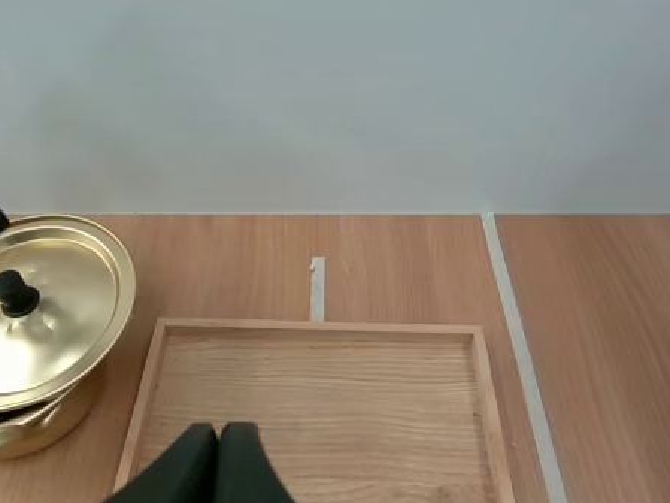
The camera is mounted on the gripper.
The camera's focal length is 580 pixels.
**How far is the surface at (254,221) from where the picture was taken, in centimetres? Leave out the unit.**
57.5

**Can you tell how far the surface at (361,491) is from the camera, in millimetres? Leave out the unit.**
384

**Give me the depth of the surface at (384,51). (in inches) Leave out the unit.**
18.2

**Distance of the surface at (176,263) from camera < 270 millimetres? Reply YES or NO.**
NO

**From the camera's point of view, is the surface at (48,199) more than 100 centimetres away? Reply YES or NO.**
NO

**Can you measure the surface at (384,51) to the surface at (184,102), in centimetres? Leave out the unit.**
17.0

